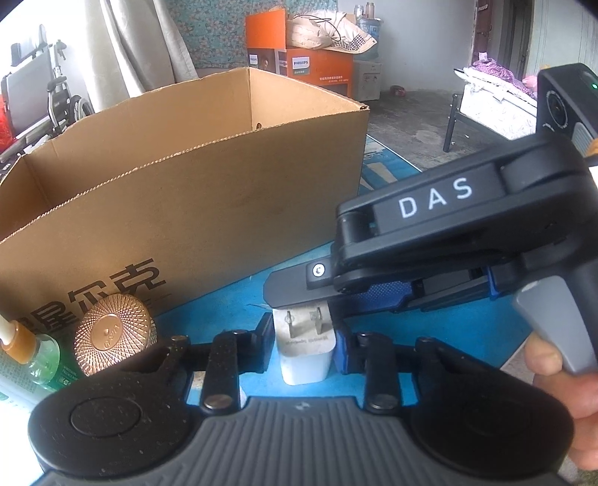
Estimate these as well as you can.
farther from lens, the copper disc located at 112,333 or the point at 248,31 = the point at 248,31
farther from lens, the blue bench located at 232,299 or the cardboard box located at 179,194 = the blue bench
farther from lens, the point at 120,152 or the white plug adapter located at 307,351 = the point at 120,152
farther from lens, the point at 376,67 or the point at 527,272 = the point at 376,67
farther from lens, the point at 136,372 or the point at 197,165 = the point at 197,165
the point at 129,351 depth from viewpoint = 11.9 centimetres
